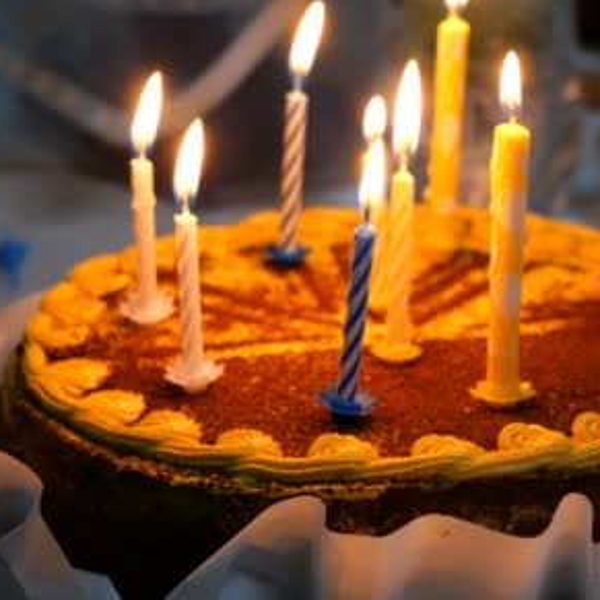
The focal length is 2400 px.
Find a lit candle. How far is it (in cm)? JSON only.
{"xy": [506, 250], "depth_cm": 64.0}
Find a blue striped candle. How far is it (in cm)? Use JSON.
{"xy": [357, 297], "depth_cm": 62.9}
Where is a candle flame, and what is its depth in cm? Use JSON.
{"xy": [407, 112], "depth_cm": 66.6}
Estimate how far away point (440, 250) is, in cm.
75.5
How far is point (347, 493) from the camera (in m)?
0.61
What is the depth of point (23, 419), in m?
0.65
